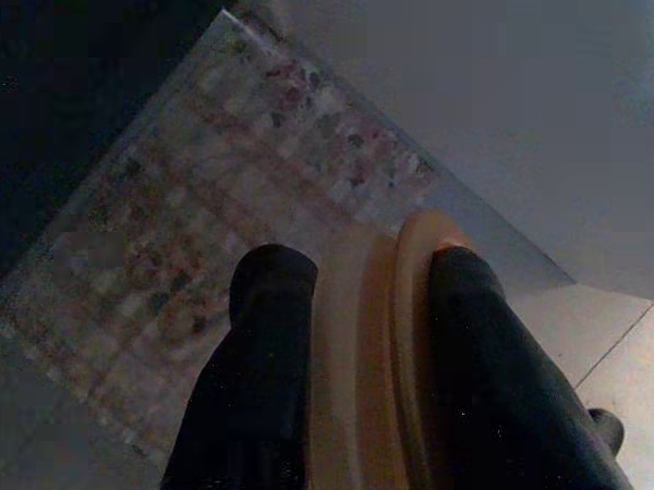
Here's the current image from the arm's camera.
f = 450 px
i need the depth for the point at (26,278) around 70.6 centimeters
Give a pixel on the patterned mat, and its distance along the optical axis in centimeters. Answer "null" if you can't see it. (191,239), 69.5 centimeters
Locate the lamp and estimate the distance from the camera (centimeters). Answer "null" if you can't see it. null
